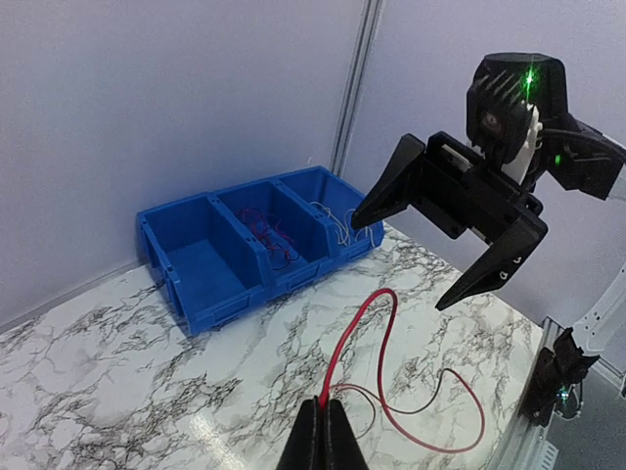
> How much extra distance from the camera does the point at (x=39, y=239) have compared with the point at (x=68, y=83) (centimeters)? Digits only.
7.6
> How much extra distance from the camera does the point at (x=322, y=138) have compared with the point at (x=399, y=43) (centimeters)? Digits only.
16.5
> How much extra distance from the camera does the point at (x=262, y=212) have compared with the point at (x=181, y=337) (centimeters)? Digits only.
24.6
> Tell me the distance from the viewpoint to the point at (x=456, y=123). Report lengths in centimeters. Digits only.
68.9
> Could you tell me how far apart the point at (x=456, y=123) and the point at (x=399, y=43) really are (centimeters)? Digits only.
24.6
